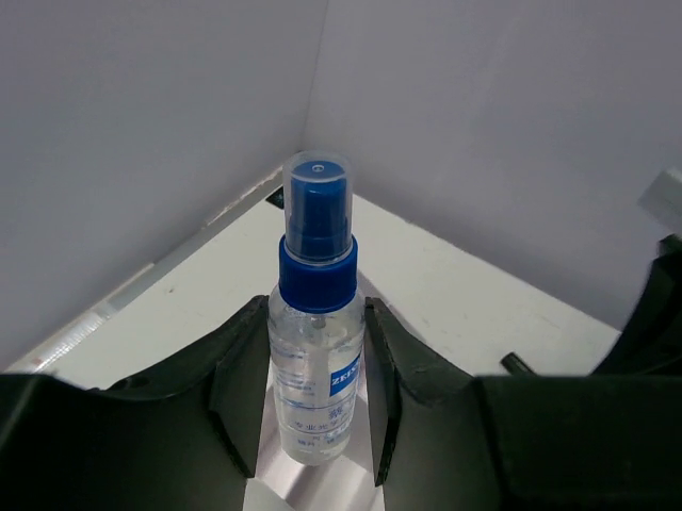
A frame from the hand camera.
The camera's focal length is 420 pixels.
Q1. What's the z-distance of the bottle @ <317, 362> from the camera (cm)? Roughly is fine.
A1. 13 centimetres

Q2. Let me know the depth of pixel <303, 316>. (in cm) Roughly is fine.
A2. 13 centimetres

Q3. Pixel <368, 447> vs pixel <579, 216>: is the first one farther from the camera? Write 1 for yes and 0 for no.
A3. 0

